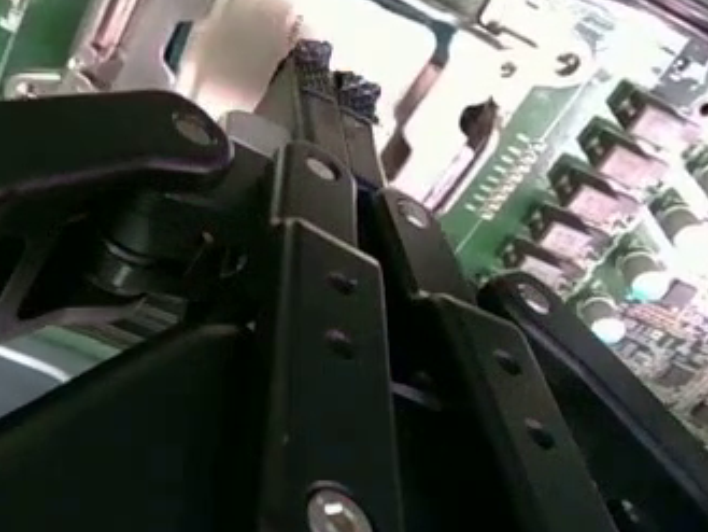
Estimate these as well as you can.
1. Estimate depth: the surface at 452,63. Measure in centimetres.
16.1 cm
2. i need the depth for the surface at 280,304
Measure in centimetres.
8.5 cm
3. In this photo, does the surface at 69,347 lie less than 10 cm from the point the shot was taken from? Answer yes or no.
no
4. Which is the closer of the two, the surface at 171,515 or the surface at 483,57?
the surface at 171,515
